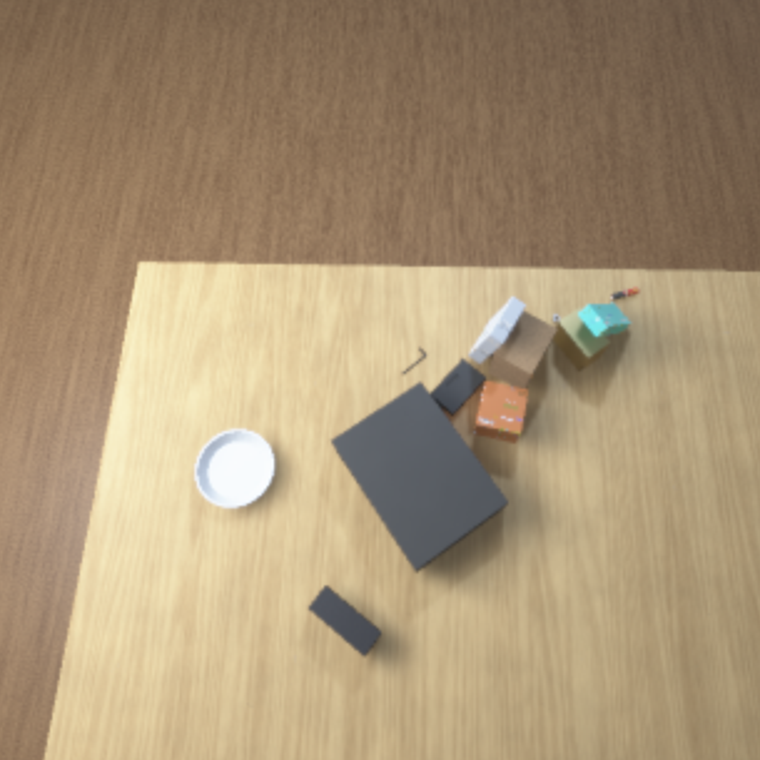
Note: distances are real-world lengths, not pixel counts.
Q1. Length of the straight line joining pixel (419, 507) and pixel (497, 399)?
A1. ~0.178m

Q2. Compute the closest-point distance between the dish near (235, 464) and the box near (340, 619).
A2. ~0.148m

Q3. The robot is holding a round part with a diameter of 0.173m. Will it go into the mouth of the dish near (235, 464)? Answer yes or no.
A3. No

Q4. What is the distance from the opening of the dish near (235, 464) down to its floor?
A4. ~0.013m

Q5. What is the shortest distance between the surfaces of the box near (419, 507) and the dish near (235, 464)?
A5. ~0.082m

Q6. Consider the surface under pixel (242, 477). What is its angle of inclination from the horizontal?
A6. ~1 deg

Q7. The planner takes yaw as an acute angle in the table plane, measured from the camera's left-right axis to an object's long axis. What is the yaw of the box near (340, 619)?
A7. ~39 deg

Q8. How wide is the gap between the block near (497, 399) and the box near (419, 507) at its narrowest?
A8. ~0.027m

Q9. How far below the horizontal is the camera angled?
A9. ~71 deg

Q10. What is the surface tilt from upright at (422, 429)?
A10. ~90 deg

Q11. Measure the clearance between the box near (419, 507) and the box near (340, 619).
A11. ~0.081m

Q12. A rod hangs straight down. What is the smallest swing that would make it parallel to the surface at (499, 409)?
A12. ~90 deg

